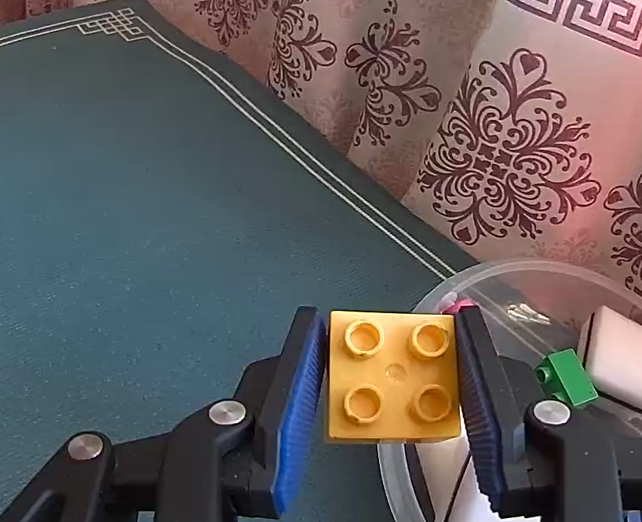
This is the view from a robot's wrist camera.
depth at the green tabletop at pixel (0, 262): 0.224 metres
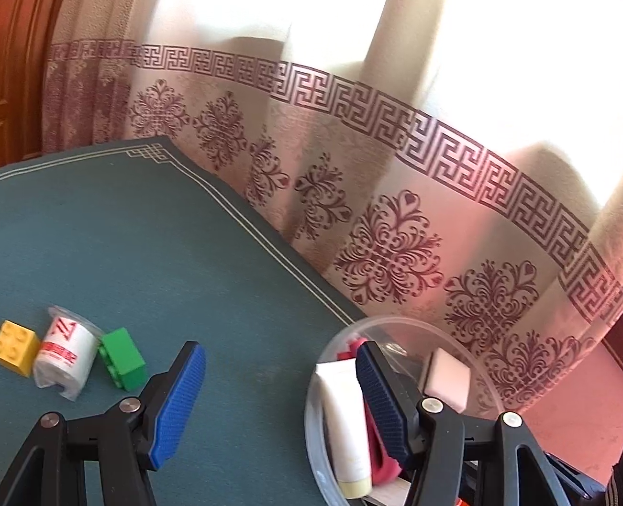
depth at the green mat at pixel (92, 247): 0.233 metres
